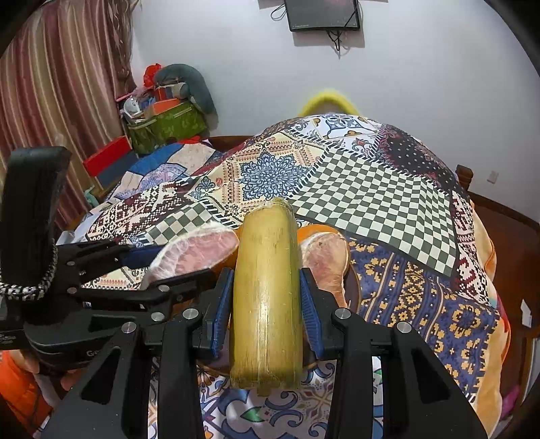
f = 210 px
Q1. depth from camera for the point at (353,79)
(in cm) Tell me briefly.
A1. The range from the camera to the point at (353,79) is 89.0 cm.

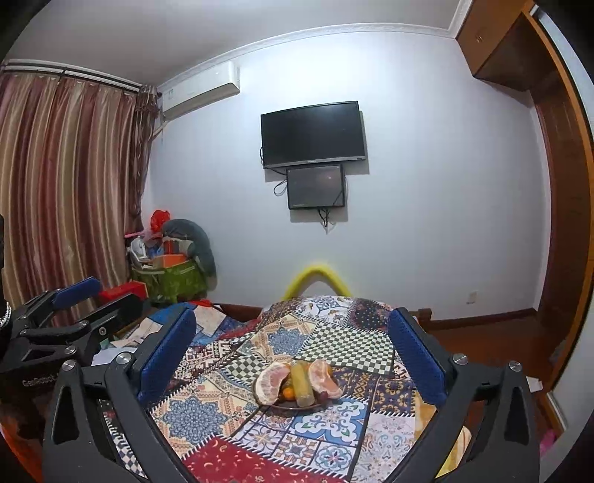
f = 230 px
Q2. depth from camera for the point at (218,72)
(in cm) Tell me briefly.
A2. The range from the camera to the point at (218,72) is 145.4 cm.

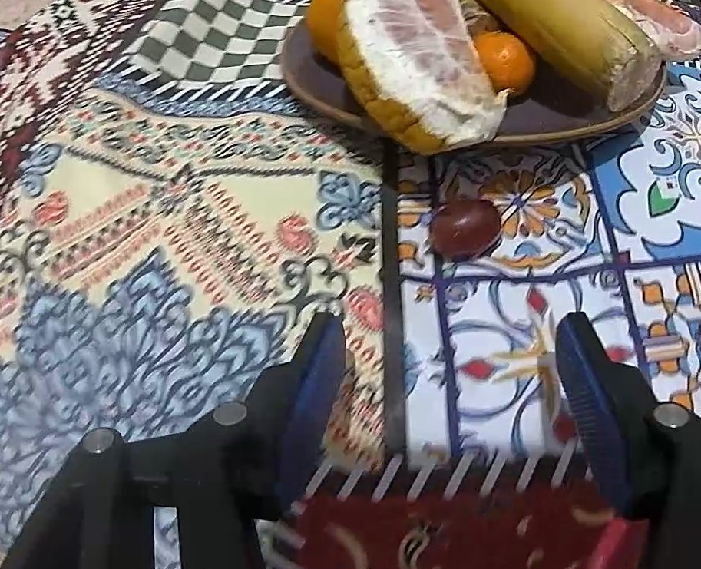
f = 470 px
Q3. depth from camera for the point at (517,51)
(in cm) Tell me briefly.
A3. The range from the camera to the point at (517,51) is 16.8 cm.

